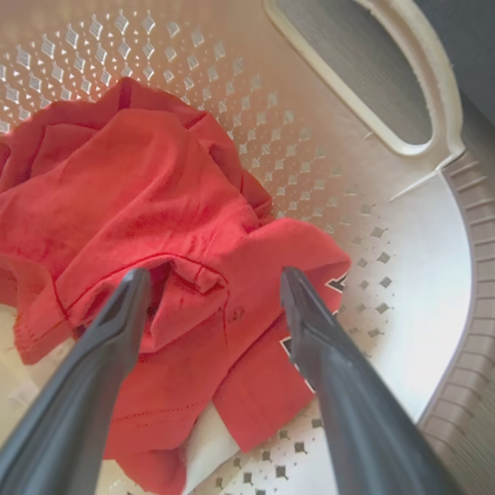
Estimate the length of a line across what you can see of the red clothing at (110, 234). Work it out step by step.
Physical span ~ 19.6 cm
Edges: (12, 131), (287, 421)
Span in the image = sqrt((287 - 12)**2 + (421 - 131)**2) = 400 px
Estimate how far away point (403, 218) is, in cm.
14.5
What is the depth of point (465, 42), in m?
0.255
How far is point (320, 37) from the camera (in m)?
0.346
